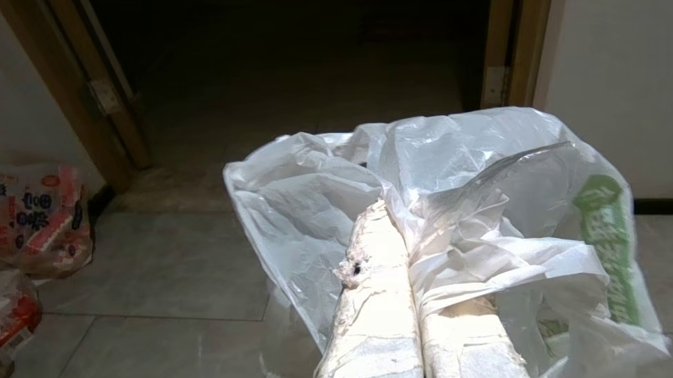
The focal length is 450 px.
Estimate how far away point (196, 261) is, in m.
1.15
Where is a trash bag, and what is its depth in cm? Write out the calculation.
Pixel: (26, 220)
Endpoints: (0, 166), (6, 267)
Apparent size = √((6 - 0)² + (267 - 166)²) = 101 px
True size ≈ 24.5 cm
Distance from the camera = focal length × true size / apparent size = 450 × 24.5 / 101 = 109.2 cm
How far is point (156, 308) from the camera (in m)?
1.05
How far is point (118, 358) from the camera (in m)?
0.96
